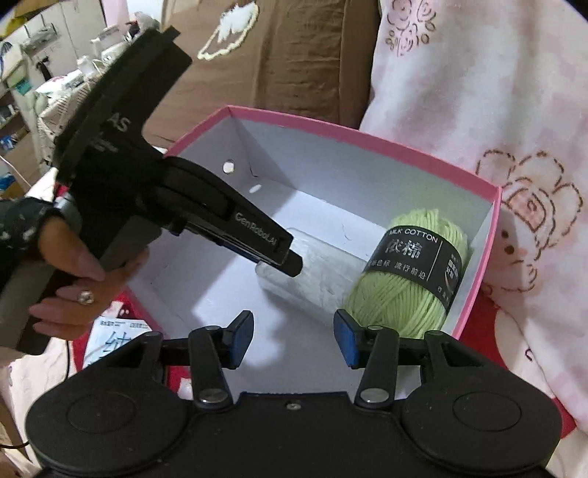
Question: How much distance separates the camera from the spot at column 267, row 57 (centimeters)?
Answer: 24.2

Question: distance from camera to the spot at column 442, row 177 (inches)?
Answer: 6.8

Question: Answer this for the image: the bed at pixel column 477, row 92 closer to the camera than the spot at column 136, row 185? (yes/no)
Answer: no

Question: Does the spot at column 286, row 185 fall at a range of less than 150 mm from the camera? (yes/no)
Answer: no

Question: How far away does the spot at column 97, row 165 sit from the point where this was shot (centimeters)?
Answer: 9.0

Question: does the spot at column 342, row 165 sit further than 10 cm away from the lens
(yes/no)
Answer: yes

